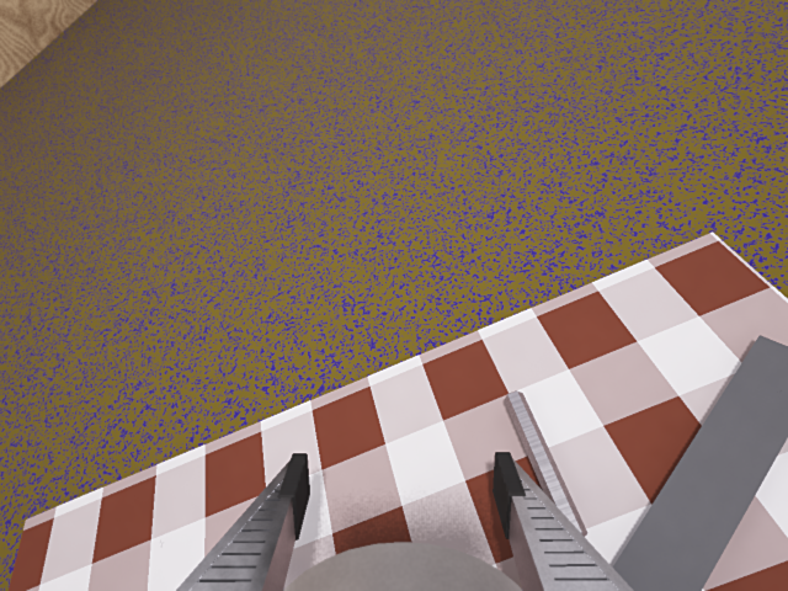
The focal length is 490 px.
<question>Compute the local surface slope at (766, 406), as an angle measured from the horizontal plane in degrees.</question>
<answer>0°</answer>
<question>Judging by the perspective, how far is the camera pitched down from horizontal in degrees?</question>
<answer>48°</answer>
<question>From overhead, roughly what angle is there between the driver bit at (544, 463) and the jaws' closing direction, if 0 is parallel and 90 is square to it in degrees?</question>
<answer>77°</answer>
